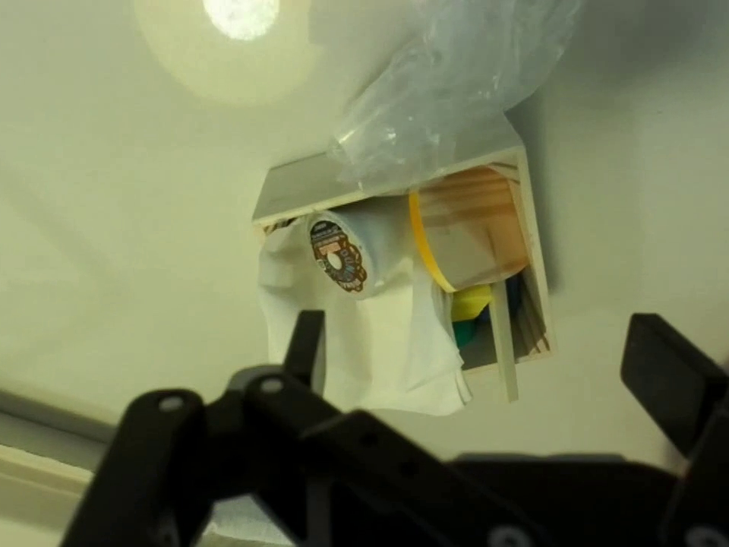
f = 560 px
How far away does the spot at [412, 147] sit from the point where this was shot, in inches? 10.2 inches
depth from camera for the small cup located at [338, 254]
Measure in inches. 10.8 inches
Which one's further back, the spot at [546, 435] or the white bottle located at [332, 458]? I don't see any white bottle in this image.
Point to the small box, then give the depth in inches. [304, 187], 11.2 inches
